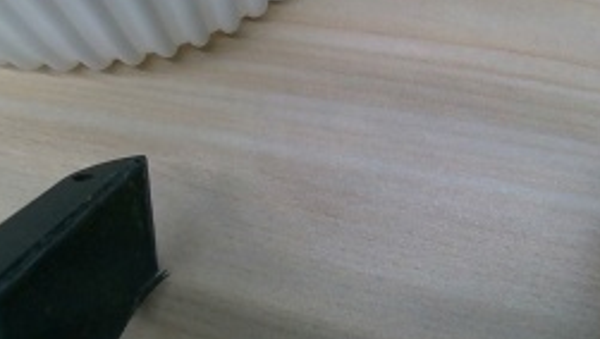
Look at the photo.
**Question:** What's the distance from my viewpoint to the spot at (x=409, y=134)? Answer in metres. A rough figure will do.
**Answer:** 0.15 m.

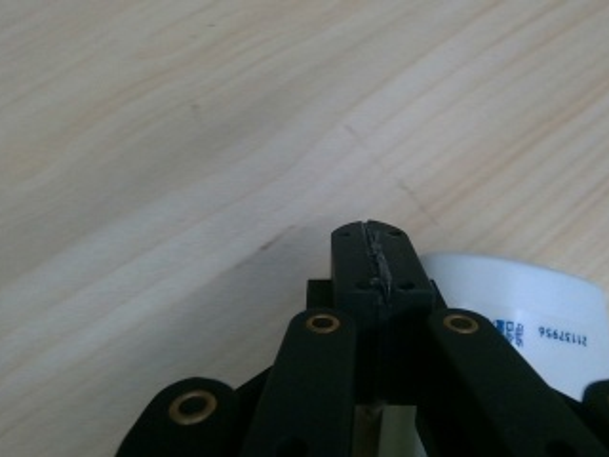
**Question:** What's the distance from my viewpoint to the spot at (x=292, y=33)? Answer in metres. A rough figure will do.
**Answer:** 0.15 m.

